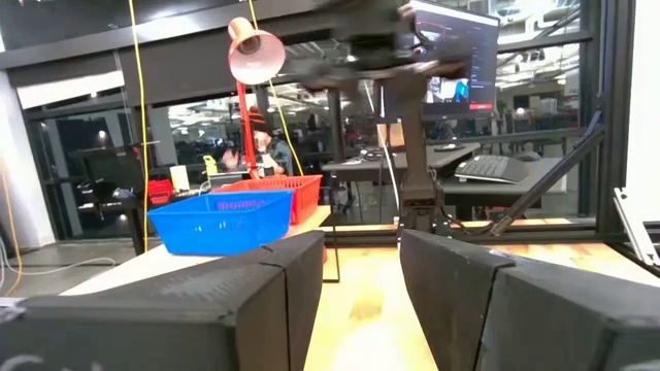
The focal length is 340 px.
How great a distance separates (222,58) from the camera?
3416mm

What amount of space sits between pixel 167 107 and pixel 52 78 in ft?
4.66

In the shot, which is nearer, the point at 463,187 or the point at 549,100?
the point at 463,187

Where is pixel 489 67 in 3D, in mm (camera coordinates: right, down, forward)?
(662, -517, 1406)

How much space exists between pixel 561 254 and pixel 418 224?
30.9 cm

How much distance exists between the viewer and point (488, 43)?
4.464 feet

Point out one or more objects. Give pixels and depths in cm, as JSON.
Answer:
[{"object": "blue basket", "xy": [222, 218], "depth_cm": 39.2}, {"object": "red basket", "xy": [304, 198], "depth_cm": 54.4}]

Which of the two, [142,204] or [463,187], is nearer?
[463,187]

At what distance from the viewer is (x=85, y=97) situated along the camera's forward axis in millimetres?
3681

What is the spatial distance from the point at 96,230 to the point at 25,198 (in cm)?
88.0

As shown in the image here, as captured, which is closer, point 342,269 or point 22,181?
point 342,269

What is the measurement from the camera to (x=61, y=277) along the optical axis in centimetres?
303.7

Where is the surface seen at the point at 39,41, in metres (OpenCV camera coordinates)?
(-3.286, -1.653, 3.698)

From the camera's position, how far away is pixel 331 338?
499 mm

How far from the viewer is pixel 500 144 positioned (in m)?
3.38

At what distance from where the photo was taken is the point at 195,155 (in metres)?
3.60

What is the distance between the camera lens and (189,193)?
2.84 m

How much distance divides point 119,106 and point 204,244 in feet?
13.12
